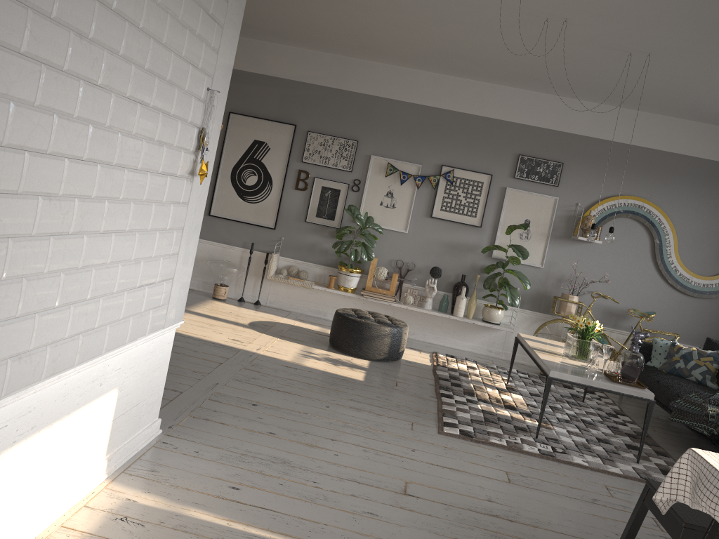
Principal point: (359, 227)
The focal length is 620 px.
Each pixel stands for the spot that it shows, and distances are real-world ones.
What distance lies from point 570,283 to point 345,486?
4.41m

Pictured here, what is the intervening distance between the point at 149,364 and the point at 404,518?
1374 millimetres

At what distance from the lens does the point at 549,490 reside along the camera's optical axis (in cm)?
351

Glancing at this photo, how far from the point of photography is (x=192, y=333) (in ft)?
17.4

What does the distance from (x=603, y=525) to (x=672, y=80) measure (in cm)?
393

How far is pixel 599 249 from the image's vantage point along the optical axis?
688 cm

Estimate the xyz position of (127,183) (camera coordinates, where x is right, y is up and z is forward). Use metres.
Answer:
(-0.85, 0.16, 2.27)

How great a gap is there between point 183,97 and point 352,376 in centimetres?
303

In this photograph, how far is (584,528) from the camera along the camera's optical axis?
123 inches

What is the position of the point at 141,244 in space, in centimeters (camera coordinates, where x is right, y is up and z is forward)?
(-88, -7, 250)

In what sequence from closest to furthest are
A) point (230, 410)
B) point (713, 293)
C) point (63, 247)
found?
point (63, 247) → point (230, 410) → point (713, 293)

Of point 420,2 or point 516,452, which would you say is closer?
point 516,452

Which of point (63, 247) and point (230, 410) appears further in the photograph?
point (230, 410)

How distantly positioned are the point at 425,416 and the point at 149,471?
2133 millimetres

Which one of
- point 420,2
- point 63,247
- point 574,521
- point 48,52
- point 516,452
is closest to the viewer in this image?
point 48,52

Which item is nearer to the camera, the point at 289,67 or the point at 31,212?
the point at 31,212

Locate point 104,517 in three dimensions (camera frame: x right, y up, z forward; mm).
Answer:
(-965, -1102, 2355)

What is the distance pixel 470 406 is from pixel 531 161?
10.5 ft

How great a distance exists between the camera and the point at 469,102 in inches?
275

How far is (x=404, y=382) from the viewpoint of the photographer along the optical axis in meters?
5.13

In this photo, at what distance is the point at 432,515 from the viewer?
9.58 ft

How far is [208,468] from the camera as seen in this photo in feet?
9.59

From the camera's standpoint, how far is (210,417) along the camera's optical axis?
353 centimetres
